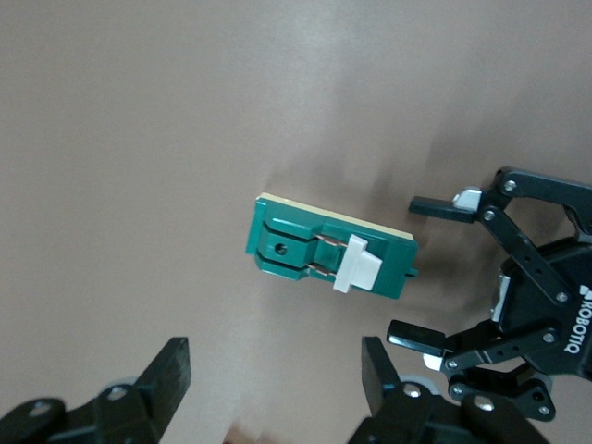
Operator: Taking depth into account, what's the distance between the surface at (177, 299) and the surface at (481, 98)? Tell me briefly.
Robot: That's roughly 282 millimetres.
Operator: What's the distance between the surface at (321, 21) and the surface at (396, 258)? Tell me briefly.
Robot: About 166 millimetres.
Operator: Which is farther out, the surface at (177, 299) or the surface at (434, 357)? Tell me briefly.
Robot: The surface at (177, 299) is the more distant one.
